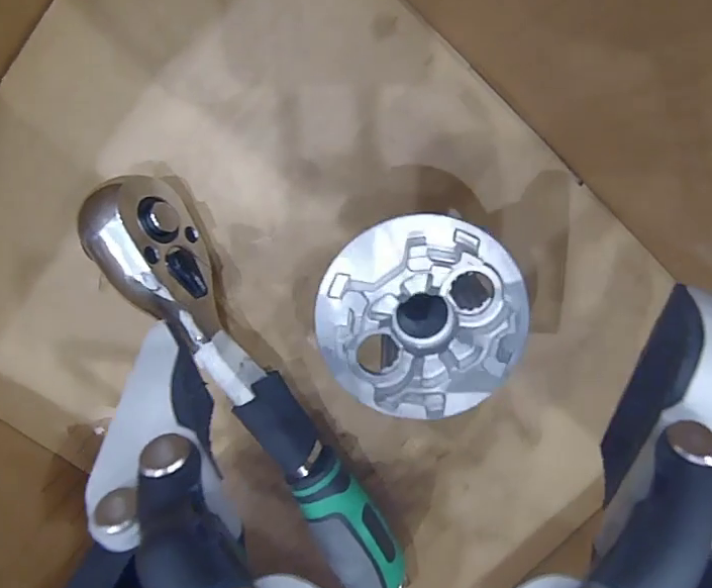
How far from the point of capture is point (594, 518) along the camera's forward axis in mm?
209

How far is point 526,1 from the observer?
0.10 meters

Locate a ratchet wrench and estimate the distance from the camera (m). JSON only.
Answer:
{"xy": [159, 243], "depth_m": 0.157}

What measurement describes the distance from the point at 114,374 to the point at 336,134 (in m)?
0.12

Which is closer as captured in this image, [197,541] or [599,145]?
[197,541]

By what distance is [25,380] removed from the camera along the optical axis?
0.21 meters

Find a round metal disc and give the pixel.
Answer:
[425, 318]

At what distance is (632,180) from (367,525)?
149mm

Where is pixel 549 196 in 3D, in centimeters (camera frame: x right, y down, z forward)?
(7.1, -3.4, 17.3)

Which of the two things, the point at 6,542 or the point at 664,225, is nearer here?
the point at 664,225

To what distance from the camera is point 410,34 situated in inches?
6.30

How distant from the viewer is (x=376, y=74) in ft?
0.54

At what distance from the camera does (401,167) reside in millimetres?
174

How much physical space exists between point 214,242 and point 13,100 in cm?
7.9

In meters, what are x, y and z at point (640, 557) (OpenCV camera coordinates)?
(0.037, 0.036, 0.060)

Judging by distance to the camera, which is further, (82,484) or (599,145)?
(82,484)

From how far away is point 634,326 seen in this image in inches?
7.26

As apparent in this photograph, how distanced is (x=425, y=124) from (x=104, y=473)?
13.5 cm

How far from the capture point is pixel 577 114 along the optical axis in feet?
0.41
